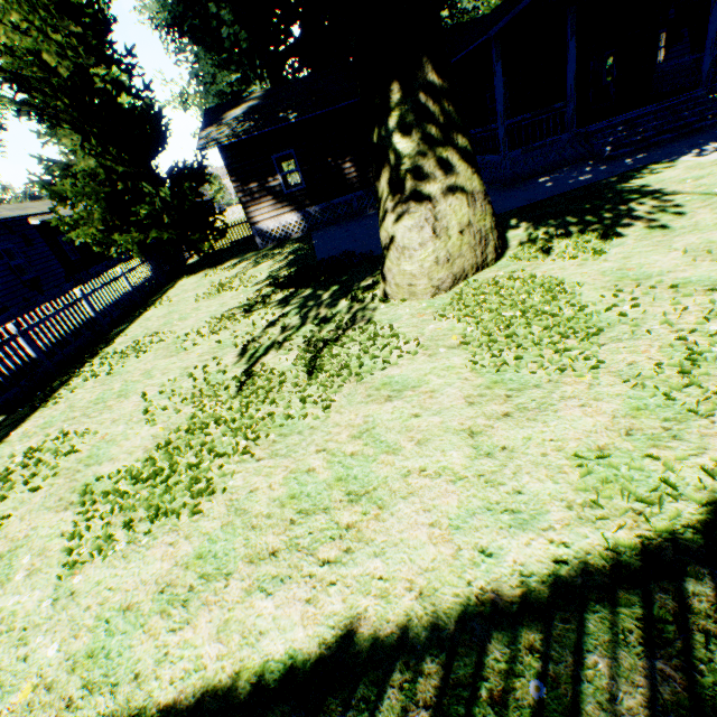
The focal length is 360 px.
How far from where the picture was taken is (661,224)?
6312 mm

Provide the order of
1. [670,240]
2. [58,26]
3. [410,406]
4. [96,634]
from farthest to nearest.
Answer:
[58,26], [670,240], [410,406], [96,634]

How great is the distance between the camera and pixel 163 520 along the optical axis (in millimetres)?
3607

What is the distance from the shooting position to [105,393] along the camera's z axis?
23.0 feet

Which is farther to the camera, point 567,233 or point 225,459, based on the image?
point 567,233

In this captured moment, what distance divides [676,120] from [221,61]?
42574 mm

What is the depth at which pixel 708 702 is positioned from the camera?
1626 mm

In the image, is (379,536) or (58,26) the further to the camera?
(58,26)

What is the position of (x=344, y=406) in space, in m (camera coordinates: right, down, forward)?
(-0.17, 0.58, 4.39)

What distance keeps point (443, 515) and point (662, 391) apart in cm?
229

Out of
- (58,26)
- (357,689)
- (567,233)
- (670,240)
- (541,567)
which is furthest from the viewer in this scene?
(58,26)

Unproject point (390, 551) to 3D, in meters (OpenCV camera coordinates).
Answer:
(0.24, 1.43, 2.65)

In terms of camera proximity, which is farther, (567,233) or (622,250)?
(567,233)

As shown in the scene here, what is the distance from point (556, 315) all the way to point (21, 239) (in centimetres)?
2342

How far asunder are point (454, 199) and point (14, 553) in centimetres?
765

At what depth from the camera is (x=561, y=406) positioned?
133 inches

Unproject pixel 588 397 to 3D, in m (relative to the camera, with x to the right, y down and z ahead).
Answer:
(2.17, 0.37, 3.39)

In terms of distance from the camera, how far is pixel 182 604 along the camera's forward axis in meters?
2.77

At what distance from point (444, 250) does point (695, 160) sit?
26.9 ft

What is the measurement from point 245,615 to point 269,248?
54.0 ft

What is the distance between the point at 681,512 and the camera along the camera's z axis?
2.29 m

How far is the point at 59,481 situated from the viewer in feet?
15.7

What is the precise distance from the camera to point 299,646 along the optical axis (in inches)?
90.2
